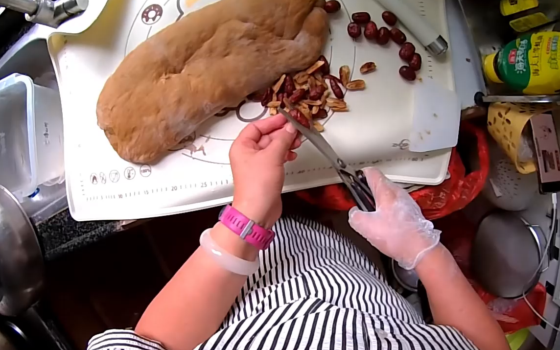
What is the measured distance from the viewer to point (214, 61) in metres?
0.378

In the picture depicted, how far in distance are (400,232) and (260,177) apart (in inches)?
6.53

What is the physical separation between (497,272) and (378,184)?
0.537 meters

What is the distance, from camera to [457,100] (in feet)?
1.361

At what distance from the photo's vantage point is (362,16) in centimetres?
39.5

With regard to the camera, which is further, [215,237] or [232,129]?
[232,129]

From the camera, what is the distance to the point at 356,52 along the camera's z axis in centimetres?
41.8

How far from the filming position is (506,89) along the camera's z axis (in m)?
0.362

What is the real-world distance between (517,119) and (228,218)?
0.432 metres

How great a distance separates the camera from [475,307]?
262 mm

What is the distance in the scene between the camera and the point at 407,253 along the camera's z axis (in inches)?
11.98

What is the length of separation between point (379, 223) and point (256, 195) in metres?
0.142

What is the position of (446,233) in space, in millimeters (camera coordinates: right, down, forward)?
(563, 183, 890)

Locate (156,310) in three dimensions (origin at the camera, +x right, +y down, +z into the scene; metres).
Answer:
(-0.141, 0.146, 0.291)

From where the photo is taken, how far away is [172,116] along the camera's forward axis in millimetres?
384

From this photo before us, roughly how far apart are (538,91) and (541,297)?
551mm

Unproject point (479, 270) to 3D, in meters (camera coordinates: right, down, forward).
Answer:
(0.547, 0.244, 0.659)

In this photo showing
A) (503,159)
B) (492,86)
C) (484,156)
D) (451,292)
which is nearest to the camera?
(451,292)

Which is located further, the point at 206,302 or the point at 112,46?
the point at 112,46

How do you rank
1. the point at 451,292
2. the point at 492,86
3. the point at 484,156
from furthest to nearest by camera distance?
the point at 484,156, the point at 492,86, the point at 451,292

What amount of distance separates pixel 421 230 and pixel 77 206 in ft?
1.834

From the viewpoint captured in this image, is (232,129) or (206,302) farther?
(232,129)

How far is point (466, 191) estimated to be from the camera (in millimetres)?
519
